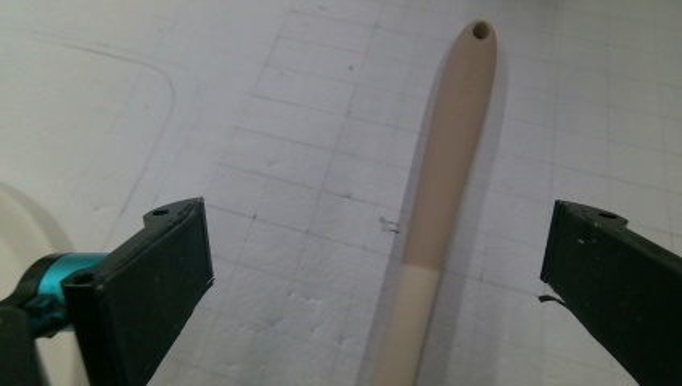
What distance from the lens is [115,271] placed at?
0.06 metres

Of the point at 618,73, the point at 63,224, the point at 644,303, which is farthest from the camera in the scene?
the point at 618,73

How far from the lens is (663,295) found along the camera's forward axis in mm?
62

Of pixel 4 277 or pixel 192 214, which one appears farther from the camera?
pixel 4 277

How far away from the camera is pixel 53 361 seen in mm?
98

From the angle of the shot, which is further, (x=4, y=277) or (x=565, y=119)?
(x=565, y=119)

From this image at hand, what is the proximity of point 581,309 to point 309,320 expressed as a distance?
0.09m

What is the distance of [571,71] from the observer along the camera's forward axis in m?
0.17

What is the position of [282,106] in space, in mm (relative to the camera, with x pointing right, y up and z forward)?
(-28, 41, 166)

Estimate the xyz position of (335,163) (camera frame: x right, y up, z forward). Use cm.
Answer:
(-0.3, 1.3, 15.4)

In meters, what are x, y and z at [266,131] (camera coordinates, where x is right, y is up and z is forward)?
(-0.035, 0.029, 0.161)

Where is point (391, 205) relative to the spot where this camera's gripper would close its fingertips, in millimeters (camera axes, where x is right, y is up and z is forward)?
(11, 2, 33)

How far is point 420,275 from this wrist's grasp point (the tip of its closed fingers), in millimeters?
37

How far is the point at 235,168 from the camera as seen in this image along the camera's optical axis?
0.505 feet

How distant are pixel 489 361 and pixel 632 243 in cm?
7.4

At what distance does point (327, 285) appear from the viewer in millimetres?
134

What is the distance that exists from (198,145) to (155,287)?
10.4 cm

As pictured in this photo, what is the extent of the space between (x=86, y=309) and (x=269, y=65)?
0.15m

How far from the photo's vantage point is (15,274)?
12.7 cm

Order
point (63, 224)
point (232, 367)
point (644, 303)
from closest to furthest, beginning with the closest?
point (644, 303) < point (232, 367) < point (63, 224)

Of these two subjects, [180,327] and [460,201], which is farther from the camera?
[460,201]

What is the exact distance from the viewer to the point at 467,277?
13.5 centimetres

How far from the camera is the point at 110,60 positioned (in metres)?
0.18

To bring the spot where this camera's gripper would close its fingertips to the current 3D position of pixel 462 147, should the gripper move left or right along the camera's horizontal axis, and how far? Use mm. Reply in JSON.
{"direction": "right", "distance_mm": 40}

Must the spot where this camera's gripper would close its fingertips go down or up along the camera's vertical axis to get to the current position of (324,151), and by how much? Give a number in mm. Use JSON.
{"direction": "up", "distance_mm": 26}

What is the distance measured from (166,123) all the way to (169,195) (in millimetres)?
37

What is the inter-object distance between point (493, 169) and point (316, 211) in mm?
79
